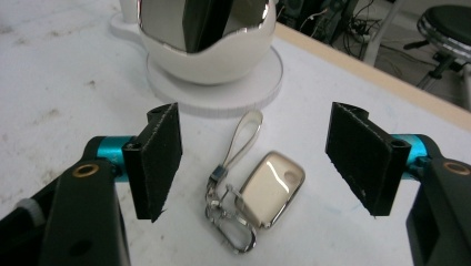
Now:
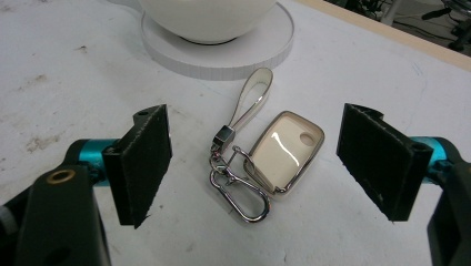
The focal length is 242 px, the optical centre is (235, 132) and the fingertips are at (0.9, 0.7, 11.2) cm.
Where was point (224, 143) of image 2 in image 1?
[218, 181]
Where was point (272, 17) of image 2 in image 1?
[265, 61]
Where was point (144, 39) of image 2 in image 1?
[148, 76]
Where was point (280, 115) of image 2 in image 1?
[268, 155]
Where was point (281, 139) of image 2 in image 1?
[268, 177]
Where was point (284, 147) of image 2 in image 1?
[271, 185]
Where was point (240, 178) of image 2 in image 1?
[231, 214]
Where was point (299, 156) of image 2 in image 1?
[283, 194]
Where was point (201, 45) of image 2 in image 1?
[200, 87]
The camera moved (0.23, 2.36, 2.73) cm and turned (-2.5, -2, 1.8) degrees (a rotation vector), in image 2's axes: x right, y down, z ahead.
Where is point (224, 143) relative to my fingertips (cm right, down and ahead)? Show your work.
Match in image 1: (218, 181)
Lens distortion: small
With the camera's turn undone = (218, 181) rotated by (2.5, 2, -1.8) degrees = (228, 170)
Disparity in y = 170 − 143 = 27 px
Pixels from centre = 170 − 132 = 38 px
Depth = (focal length × move down − pixels from centre × move ahead) ÷ disparity = (242 × 2.36 − 38 × 2.73) ÷ 27 = (571.12 − 103.74) ÷ 27 = 467.38 ÷ 27 = 17.3 cm
Right of the camera = (x − centre x) × depth ÷ focal length = (224 − 235) × 17.3 ÷ 242 = -0.8 cm
Down from the camera = (y − centre y) × depth ÷ focal length = (143 − 132) × 17.3 ÷ 242 = 0.8 cm
From the fingertips = (right, down, depth) − fingertips = (-0.8, 0.8, 17.3) − (0.9, 0.7, 11.2) = (-1.7, 0.1, 6.1) cm
Between the fingers? no
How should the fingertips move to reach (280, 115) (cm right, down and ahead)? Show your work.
Match in image 1: (268, 155)
Lens distortion: small
With the camera's turn undone = (268, 155) rotated by (2.5, 2, -1.8) degrees = (277, 143)
Disparity in y = 143 − 115 = 28 px
Pixels from centre = 143 − 132 = 11 px
Depth = (focal length × move down − pixels from centre × move ahead) ÷ disparity = (242 × 2.36 − 11 × 2.73) ÷ 28 = (571.12 − 30.03) ÷ 28 = 541.09 ÷ 28 = 19.3 cm
Right of the camera = (x − centre x) × depth ÷ focal length = (280 − 235) × 19.3 ÷ 242 = 3.6 cm
Down from the camera = (y − centre y) × depth ÷ focal length = (115 − 132) × 19.3 ÷ 242 = -1.4 cm
From the fingertips = (right, down, depth) − fingertips = (3.6, -1.4, 19.3) − (0.9, 0.7, 11.2) = (2.7, -2.1, 8.1) cm
Between the fingers? no
